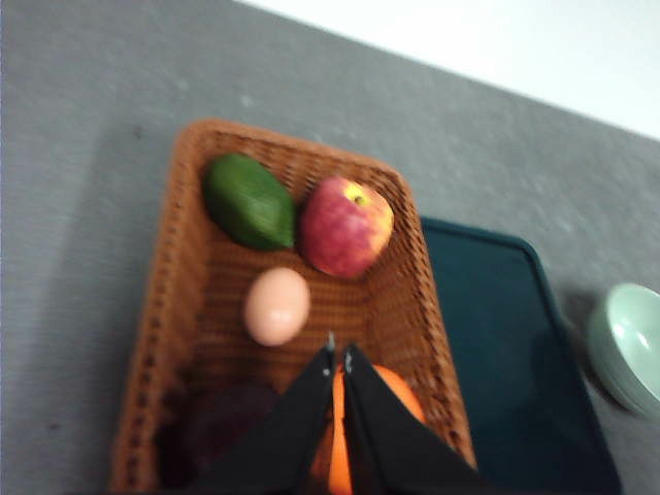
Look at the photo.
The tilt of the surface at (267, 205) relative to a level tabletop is 28 degrees.
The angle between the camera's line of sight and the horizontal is 48 degrees.
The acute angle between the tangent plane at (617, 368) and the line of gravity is 6 degrees.
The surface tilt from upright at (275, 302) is 76 degrees.
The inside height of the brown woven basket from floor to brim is 5 cm.
